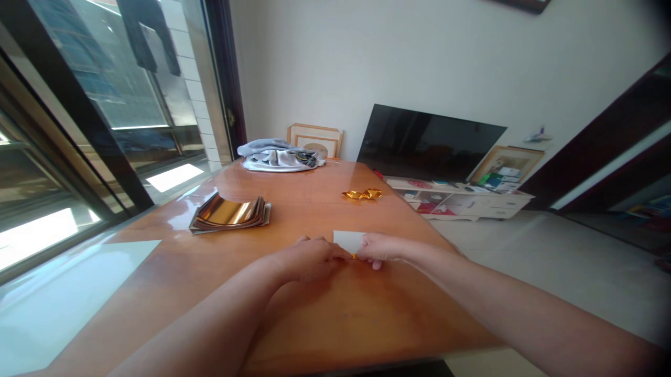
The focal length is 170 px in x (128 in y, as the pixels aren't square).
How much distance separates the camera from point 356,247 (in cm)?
39.6

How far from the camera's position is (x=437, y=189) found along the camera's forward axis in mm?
1719

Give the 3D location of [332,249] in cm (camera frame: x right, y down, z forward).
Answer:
(-0.8, 12.7, 28.7)

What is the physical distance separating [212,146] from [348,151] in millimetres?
1116

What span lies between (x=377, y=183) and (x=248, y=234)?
63.4cm

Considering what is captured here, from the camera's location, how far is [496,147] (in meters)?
1.747

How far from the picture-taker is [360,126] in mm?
1386

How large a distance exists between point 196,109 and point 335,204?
1.365 meters

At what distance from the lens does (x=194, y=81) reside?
1008mm

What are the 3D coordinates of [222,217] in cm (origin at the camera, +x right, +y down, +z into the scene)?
(-26.0, 7.2, 38.1)

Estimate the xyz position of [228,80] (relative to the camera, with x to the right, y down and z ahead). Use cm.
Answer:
(-65.0, -90.2, 100.8)

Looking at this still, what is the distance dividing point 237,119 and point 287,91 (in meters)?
0.555

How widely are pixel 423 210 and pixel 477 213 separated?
680 millimetres

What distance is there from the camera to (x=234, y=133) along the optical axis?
3.988 ft

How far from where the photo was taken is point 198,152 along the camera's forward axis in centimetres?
266.9

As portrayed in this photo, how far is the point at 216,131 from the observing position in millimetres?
1213

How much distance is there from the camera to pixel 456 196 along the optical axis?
1.799 meters
